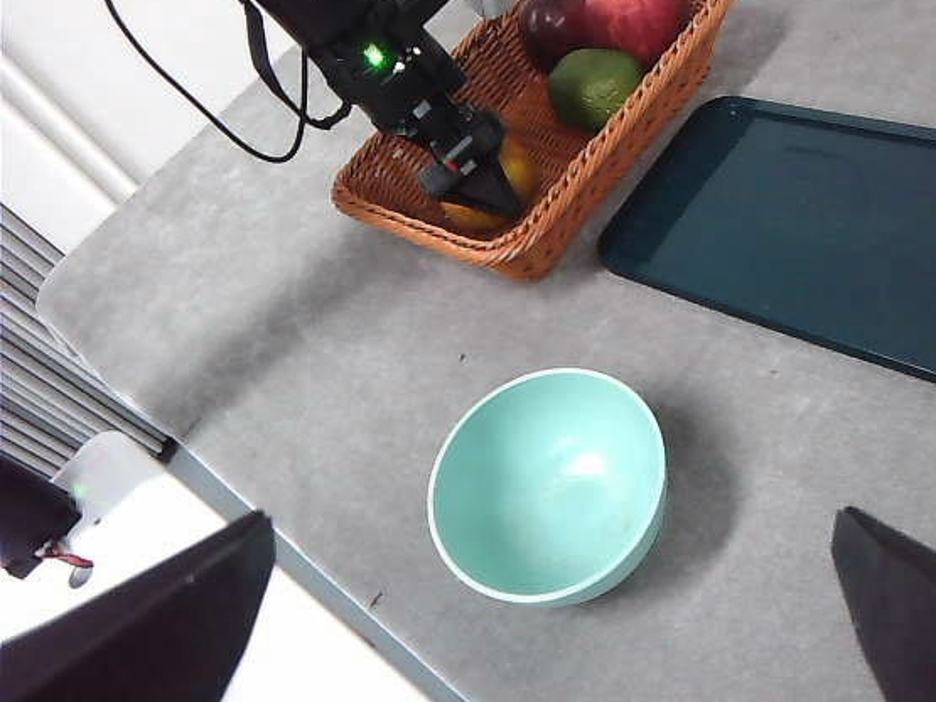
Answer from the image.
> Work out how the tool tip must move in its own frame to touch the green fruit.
29 millimeters to the right, 52 millimeters up, 445 millimeters forward
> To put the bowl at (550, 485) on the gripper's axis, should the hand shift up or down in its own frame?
down
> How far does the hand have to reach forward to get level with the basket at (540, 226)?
345 millimeters
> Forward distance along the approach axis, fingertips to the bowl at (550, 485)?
258 millimeters
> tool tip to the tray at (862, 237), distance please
375 millimeters
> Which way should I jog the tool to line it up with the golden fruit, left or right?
left
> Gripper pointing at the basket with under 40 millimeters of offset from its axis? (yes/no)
yes
